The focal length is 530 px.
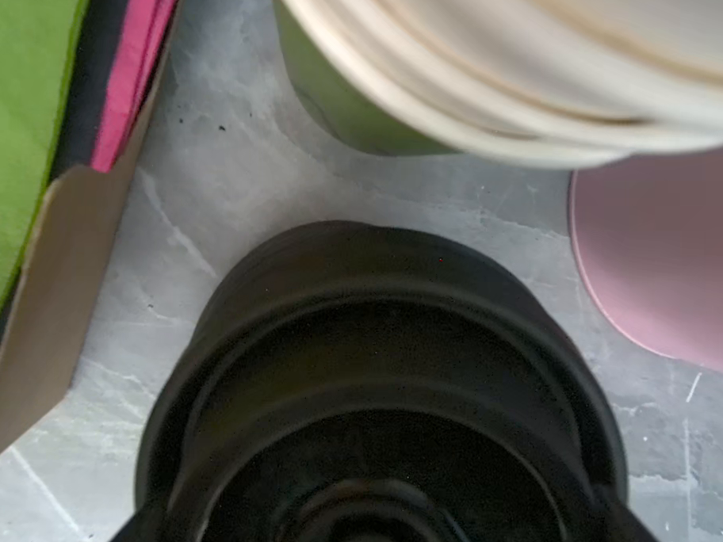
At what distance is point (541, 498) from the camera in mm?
85

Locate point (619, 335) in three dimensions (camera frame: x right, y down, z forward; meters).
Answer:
(0.097, 0.022, 0.199)

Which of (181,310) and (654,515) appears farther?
(654,515)

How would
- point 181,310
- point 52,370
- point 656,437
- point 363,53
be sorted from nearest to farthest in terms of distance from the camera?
1. point 363,53
2. point 52,370
3. point 181,310
4. point 656,437

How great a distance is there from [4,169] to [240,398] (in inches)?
3.11

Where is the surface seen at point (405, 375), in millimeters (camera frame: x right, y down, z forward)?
(6, 13, 77)

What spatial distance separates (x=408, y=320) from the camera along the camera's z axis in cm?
8.6

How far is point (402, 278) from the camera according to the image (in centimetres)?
8.4

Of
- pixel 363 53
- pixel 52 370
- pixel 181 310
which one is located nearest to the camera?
pixel 363 53

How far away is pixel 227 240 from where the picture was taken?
17.0 cm

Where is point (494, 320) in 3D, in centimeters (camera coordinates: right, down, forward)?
(2.2, 0.7, 8.6)

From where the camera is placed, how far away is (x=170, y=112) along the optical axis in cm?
16.4

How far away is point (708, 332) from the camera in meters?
0.154

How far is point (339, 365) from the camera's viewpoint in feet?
0.259

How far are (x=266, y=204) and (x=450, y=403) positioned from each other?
110 mm

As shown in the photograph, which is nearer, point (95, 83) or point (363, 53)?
point (363, 53)

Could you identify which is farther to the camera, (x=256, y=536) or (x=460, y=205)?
(x=460, y=205)

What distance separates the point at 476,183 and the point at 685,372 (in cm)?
10.9

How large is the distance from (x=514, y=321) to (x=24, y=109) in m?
0.110

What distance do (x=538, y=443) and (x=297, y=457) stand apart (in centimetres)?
3.6

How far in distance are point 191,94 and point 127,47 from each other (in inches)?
1.52

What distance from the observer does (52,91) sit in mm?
116

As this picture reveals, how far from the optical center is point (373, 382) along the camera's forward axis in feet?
0.250
